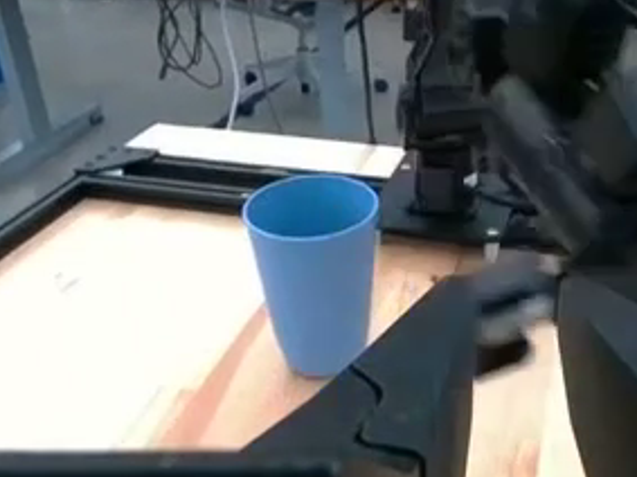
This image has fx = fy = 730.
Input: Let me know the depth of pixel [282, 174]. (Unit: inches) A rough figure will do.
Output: Around 30 in.
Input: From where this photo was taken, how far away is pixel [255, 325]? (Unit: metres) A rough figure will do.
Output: About 0.57 m.
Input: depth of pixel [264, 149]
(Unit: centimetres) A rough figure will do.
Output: Approximately 85 cm.
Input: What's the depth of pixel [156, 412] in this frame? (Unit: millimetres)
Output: It's about 506 mm away.
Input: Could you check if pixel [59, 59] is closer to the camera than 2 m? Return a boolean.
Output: False
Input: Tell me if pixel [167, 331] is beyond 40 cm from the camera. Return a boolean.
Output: True
